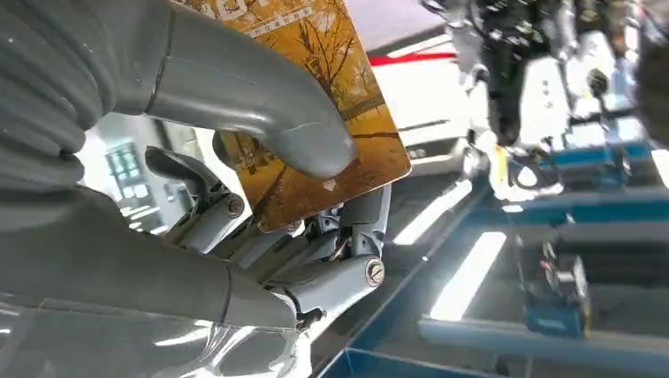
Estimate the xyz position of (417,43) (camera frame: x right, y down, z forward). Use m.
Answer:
(1.551, -2.713, 7.046)

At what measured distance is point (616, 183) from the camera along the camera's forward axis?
12.387 feet

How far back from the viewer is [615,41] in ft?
12.021

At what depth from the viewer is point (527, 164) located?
75.32 inches

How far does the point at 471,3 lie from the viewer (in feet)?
5.625

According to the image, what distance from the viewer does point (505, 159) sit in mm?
1914

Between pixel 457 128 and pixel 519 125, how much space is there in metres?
5.954

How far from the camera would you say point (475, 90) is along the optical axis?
1704 mm

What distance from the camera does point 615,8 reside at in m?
3.554

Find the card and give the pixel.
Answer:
(352, 71)

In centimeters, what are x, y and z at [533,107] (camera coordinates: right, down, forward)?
(90.8, -37.4, 170.3)

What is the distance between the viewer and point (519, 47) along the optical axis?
1.735 m
